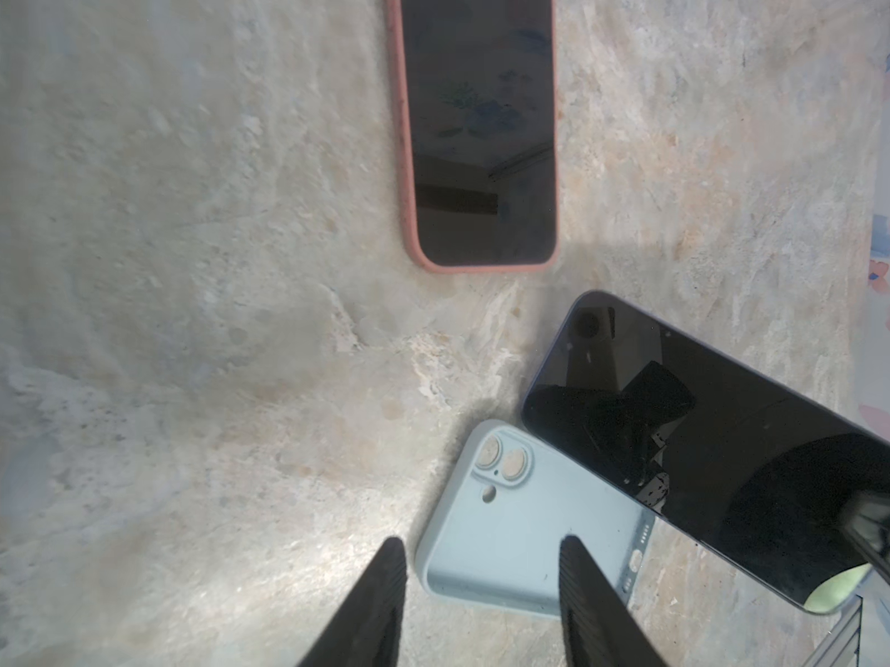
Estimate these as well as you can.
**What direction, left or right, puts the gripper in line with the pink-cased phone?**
left

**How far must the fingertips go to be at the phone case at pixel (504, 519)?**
around 9.6 cm

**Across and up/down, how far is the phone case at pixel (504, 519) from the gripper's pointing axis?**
right: 1.3 cm; down: 6.8 cm

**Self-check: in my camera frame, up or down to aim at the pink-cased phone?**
up

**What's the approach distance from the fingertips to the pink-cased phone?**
around 9.9 cm

